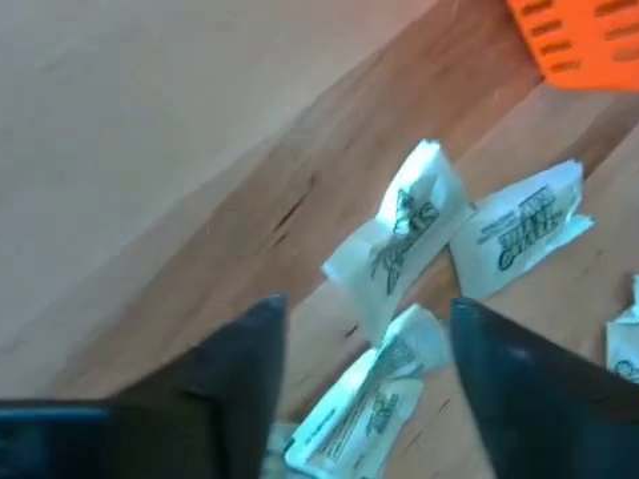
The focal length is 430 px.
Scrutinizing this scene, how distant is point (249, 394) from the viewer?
75mm

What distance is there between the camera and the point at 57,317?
0.107 meters

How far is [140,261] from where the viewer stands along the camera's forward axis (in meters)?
0.113

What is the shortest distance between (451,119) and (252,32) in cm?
6.9

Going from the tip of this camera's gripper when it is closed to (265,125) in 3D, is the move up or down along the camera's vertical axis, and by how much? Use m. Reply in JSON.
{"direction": "up", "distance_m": 0.052}

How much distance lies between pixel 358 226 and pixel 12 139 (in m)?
0.091

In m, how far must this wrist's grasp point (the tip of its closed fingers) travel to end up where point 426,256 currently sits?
0.043

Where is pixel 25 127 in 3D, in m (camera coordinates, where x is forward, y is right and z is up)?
(0.101, -0.067, 0.026)

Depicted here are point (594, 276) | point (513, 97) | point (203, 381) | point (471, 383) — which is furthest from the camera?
point (594, 276)

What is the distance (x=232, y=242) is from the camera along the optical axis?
121mm

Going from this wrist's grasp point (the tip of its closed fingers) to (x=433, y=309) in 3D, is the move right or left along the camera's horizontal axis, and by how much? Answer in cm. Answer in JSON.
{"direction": "right", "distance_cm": 2.5}

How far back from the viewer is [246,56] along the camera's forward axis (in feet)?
0.383

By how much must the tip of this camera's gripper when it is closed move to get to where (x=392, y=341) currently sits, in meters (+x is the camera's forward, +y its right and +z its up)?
(0.030, 0.009, -0.013)

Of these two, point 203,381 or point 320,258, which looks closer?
point 203,381

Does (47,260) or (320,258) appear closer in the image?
(47,260)

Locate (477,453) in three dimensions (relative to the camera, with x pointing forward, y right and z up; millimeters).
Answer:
(162, 61, -82)

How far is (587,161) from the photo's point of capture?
0.546 ft

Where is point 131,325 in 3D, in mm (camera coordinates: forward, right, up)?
(114, -49, -22)

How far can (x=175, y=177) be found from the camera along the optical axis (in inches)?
4.48

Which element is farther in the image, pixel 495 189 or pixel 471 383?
pixel 495 189

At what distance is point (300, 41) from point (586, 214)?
0.427 feet

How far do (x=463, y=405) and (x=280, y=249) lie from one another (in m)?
0.093

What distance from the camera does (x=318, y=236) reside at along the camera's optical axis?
0.426 ft

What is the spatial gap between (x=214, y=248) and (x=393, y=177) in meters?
0.059

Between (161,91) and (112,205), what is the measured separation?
0.103ft

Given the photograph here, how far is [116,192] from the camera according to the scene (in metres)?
0.109

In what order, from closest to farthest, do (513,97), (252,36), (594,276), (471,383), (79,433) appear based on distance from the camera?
(79,433) → (471,383) → (252,36) → (513,97) → (594,276)
